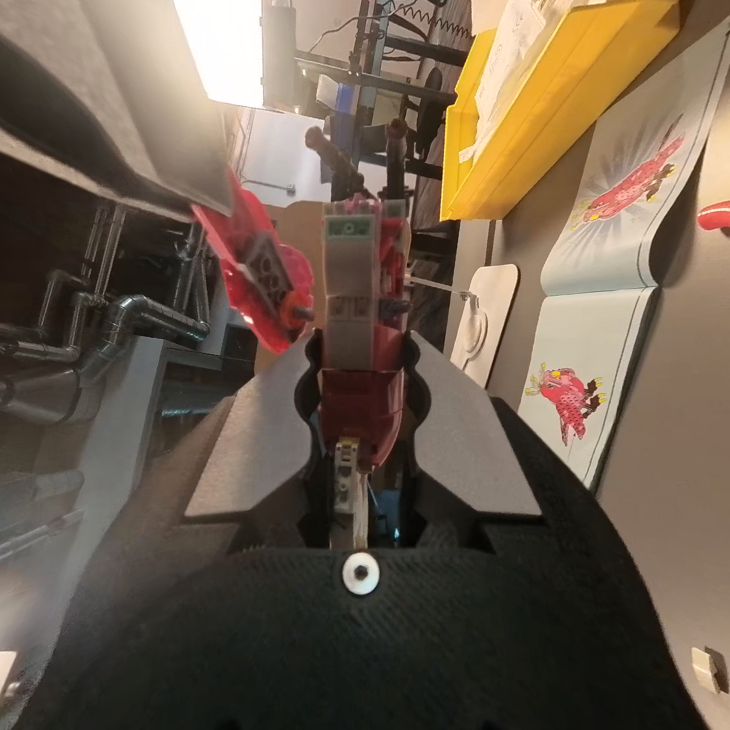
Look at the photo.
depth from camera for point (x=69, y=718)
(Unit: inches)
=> That's 1.5 in.
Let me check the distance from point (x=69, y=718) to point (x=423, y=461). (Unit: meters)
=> approx 0.065 m
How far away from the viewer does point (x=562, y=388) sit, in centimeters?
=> The camera is 30.9 cm from point (x=562, y=388).
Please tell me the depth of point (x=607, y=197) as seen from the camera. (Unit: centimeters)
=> That's 29.5 cm.
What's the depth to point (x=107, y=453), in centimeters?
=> 254.9 cm.
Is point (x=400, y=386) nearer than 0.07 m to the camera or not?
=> no
